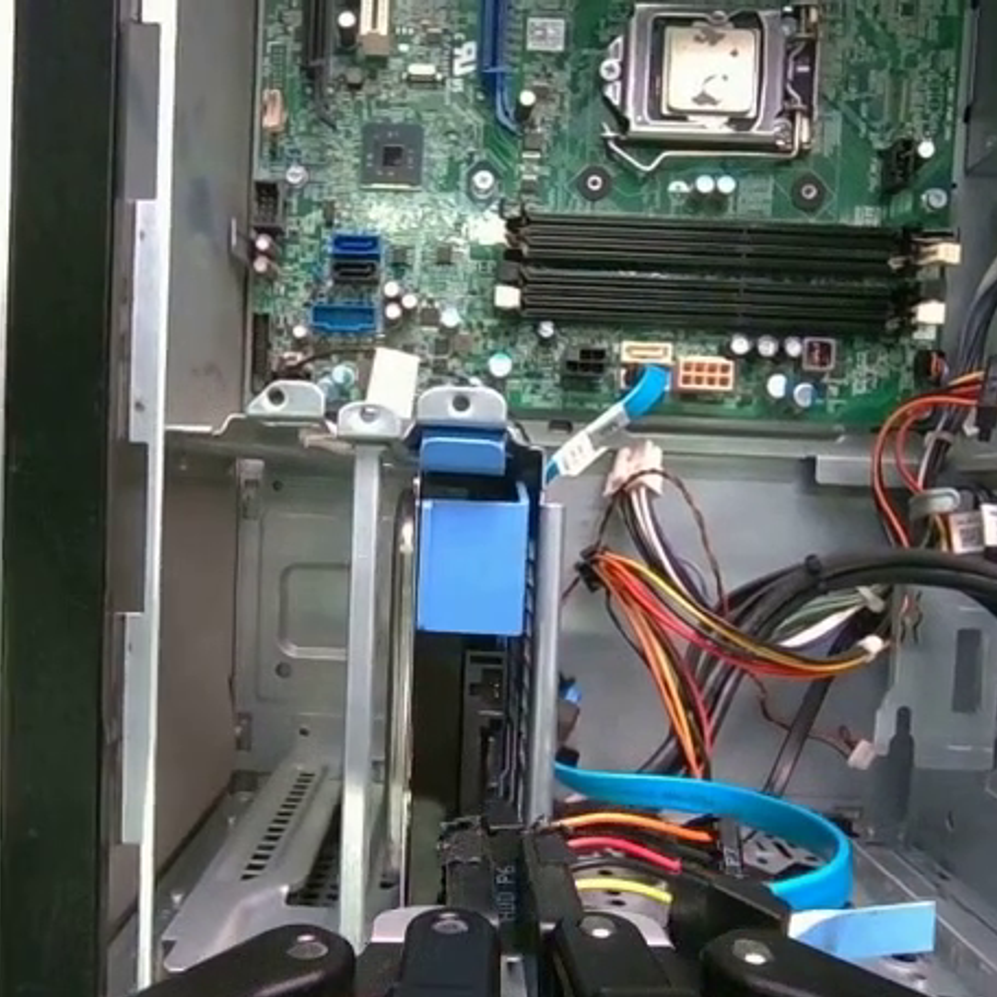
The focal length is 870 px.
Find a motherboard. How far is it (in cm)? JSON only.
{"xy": [552, 197], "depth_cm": 30.7}
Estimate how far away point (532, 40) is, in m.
0.30
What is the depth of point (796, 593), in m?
0.27
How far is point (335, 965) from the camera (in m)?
0.10
